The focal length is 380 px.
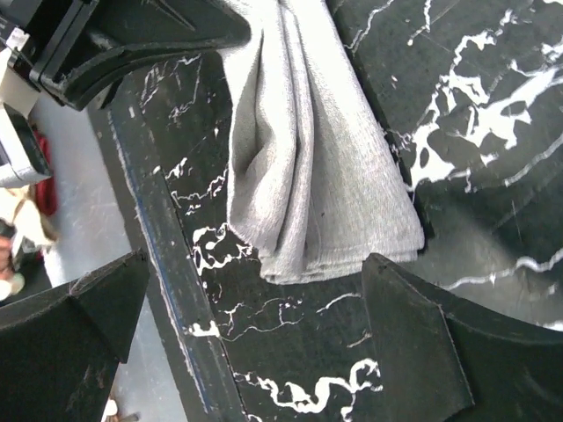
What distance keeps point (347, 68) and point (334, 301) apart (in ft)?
0.46

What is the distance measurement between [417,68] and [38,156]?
21.1 centimetres

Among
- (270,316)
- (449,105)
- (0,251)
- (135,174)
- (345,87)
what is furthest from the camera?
(0,251)

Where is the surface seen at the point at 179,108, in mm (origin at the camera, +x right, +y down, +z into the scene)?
(-90, -90, 335)

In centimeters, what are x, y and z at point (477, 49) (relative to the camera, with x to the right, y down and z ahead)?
(8.4, -7.0, 16.6)

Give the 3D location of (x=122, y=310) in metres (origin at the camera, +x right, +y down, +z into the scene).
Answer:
(-0.051, 0.032, 0.121)

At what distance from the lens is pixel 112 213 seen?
48.4 centimetres

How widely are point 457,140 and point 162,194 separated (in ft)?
0.94

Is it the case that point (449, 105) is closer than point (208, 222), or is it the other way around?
point (449, 105)

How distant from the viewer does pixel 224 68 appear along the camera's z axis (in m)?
0.26

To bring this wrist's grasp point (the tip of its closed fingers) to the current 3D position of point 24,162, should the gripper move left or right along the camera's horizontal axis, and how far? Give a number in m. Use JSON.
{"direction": "left", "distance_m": 0.127}

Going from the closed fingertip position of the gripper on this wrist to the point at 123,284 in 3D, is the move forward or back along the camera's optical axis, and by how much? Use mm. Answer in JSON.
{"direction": "back", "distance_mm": 26}

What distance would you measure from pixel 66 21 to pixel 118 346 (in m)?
0.17

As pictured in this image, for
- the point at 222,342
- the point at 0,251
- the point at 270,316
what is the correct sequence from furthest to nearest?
the point at 0,251 > the point at 222,342 > the point at 270,316

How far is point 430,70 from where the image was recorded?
0.18 meters

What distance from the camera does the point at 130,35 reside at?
8.37 inches

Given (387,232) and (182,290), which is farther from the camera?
(182,290)

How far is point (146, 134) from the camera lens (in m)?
0.39

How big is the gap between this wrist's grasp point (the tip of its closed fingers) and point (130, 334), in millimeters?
51

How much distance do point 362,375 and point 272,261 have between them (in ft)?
0.36

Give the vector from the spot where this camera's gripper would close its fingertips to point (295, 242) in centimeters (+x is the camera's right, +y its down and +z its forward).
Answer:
(1.8, -0.4, 3.4)

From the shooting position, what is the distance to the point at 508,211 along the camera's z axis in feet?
0.55

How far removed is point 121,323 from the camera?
120mm

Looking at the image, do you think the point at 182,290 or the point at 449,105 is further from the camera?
the point at 182,290

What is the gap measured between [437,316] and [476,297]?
116 millimetres

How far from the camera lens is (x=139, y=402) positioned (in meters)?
0.53

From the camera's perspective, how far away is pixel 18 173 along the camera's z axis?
0.658 feet
